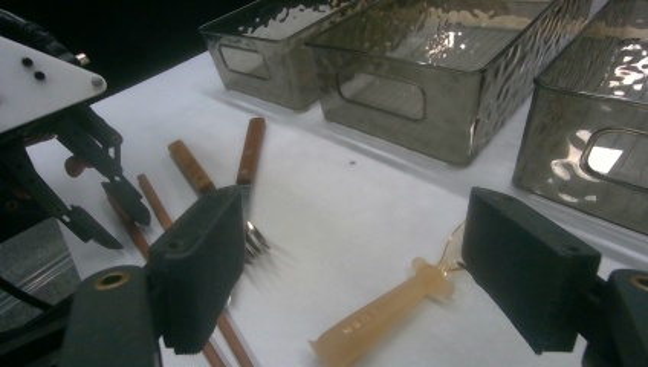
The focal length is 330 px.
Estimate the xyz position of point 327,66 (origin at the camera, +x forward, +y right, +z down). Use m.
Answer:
(0.278, 0.003, -0.098)

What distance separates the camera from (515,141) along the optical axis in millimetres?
256

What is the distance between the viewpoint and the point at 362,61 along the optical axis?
9.74 inches

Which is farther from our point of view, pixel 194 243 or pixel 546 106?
pixel 546 106

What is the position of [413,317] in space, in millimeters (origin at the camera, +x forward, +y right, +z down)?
(175, 47, 70)

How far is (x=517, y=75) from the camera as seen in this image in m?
0.24

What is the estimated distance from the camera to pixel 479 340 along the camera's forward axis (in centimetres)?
16.1

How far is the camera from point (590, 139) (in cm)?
16.9

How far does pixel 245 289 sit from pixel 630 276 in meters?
0.18

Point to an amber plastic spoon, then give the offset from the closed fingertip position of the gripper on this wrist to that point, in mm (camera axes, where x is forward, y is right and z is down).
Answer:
(390,305), offset (59, 26, 56)

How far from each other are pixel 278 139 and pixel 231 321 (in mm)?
177

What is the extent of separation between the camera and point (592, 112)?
0.16m

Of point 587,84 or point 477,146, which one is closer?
point 477,146

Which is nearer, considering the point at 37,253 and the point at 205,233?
the point at 205,233

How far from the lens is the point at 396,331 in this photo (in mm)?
171

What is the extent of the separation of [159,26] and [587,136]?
2.069 feet

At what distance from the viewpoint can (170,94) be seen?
0.45 m

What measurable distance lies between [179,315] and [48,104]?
20.5cm
